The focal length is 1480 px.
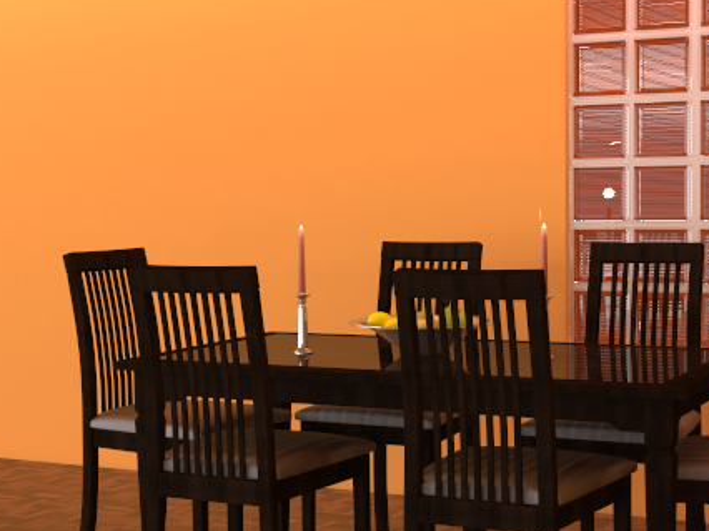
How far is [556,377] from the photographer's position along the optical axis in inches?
113

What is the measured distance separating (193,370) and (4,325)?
2451 millimetres

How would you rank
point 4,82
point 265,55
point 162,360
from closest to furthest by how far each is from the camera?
point 162,360
point 265,55
point 4,82

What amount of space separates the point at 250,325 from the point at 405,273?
0.36 metres

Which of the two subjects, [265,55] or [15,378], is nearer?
[265,55]

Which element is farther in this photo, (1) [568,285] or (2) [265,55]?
(2) [265,55]

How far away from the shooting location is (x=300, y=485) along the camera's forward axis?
2.98 m

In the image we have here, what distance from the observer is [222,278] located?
2.82 m

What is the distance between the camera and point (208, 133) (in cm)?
478

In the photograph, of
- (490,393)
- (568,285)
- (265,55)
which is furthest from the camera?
(265,55)

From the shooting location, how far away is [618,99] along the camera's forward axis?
4198 millimetres

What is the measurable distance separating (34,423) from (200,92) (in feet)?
4.40

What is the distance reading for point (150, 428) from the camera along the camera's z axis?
118 inches

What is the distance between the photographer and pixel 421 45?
174 inches

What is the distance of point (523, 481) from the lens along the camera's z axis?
105 inches

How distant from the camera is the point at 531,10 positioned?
4271 millimetres

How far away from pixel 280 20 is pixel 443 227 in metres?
0.85

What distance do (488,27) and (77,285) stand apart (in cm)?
150

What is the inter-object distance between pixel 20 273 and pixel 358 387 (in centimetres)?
245

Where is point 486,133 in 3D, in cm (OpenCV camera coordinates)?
(39, -38, 435)

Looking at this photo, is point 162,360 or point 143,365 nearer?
point 143,365

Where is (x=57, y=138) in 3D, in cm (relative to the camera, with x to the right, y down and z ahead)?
(-102, -43, 505)

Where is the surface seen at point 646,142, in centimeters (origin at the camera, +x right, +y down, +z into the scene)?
(81, -34, 416)
